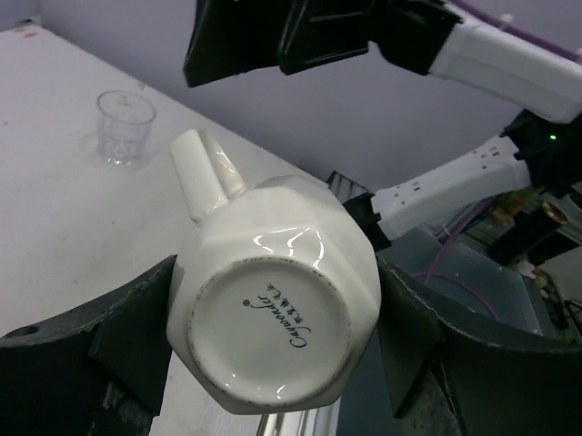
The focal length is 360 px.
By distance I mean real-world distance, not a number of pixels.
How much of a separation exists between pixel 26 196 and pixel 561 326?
272.3 cm

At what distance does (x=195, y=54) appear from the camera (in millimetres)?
232

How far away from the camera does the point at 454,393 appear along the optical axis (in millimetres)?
67

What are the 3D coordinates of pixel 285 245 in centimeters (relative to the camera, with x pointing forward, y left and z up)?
(10.0, 0.3, -0.7)

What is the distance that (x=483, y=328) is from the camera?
0.240 feet

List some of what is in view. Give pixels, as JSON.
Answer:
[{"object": "clear tumbler", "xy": [125, 127]}]

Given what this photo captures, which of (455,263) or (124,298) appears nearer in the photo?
(124,298)

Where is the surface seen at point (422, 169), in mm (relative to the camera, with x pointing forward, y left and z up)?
(791, -281, 115)

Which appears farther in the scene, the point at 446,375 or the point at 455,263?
the point at 455,263

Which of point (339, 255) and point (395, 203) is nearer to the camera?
point (339, 255)

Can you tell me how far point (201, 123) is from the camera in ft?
2.446

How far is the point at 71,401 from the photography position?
70mm

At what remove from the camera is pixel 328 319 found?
0.337ft

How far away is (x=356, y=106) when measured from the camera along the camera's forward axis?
0.742 meters

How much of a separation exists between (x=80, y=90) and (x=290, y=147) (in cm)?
43.3

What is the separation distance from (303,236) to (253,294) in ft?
0.072

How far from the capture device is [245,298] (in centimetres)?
10.2

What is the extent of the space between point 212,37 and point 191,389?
0.360m
